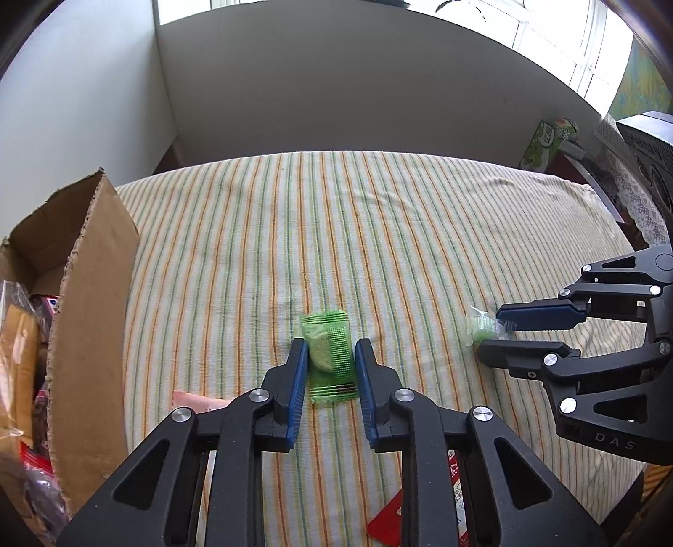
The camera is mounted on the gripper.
* **pixel (255, 364) z distance from camera:** 12cm
* **pixel (350, 466) z distance from camera:** 9cm
* **pixel (157, 237) z distance from camera:** 16cm
